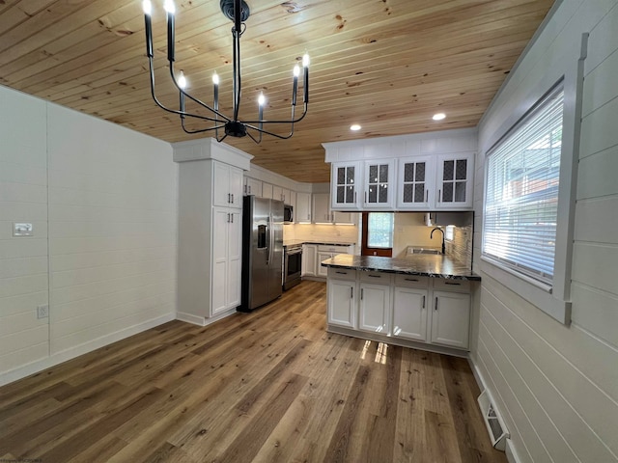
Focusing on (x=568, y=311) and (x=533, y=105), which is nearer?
(x=568, y=311)

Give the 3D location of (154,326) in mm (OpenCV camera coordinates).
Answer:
(-1978, 1222, 3281)

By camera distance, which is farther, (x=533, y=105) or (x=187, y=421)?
(x=187, y=421)

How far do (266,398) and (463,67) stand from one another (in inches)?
108

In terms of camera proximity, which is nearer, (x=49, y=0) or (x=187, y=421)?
(x=49, y=0)

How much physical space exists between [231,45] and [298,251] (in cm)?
436

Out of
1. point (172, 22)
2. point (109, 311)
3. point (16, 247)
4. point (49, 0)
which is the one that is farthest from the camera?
point (109, 311)

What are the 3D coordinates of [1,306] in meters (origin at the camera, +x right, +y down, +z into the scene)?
(-2.49, 0.61, 2.07)

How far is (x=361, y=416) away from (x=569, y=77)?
7.32ft

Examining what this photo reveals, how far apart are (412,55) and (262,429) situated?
101 inches

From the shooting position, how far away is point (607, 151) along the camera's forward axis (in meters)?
0.87

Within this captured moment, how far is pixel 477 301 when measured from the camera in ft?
8.16

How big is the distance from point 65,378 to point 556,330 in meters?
3.44

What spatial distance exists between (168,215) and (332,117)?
2.49 metres

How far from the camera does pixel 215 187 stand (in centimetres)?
336

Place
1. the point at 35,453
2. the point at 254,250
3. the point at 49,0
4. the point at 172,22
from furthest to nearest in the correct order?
the point at 254,250
the point at 35,453
the point at 49,0
the point at 172,22

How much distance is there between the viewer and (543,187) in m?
1.33

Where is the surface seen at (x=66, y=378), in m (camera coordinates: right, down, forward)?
(-2.07, 1.26, 2.18)

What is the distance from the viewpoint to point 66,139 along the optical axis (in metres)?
2.44

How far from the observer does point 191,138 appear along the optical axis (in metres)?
3.23

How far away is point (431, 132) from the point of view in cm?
282

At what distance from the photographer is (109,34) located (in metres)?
1.46

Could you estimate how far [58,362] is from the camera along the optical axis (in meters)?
2.40
